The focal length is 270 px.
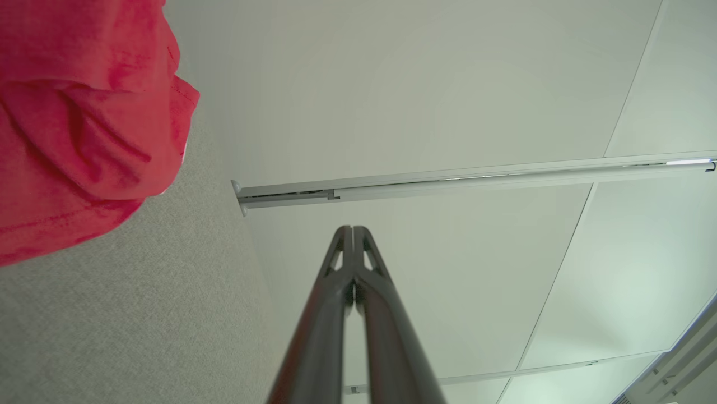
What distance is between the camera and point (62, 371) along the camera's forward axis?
130 mm

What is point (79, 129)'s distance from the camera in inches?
4.80

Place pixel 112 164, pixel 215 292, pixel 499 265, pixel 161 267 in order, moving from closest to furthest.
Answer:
1. pixel 112 164
2. pixel 161 267
3. pixel 215 292
4. pixel 499 265

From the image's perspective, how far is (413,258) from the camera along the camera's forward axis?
0.877 meters

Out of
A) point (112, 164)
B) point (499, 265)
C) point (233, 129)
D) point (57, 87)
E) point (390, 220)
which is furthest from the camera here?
point (499, 265)

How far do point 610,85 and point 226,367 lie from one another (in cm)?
93.4

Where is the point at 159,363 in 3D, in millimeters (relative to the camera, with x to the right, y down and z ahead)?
(-146, 110, 196)

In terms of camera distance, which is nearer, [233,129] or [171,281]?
[171,281]

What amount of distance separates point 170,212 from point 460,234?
769 mm

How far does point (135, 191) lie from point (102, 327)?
8.3 cm

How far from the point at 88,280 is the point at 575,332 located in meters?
1.533

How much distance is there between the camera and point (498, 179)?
2.415ft

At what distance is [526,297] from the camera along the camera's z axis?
1.002m

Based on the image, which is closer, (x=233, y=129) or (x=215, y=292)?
(x=215, y=292)

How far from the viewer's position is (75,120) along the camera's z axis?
0.119m

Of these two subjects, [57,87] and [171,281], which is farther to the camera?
[171,281]

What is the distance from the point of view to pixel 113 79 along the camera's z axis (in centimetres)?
11.3

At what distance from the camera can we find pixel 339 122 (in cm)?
64.9

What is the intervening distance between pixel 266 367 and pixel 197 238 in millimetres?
267

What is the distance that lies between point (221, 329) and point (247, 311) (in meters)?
0.085

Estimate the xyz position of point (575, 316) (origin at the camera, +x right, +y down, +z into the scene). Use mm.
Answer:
(876, 411, 1073)

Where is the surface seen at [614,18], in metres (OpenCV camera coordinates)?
(0.545, -0.416, 0.543)

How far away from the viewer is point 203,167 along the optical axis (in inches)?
12.05
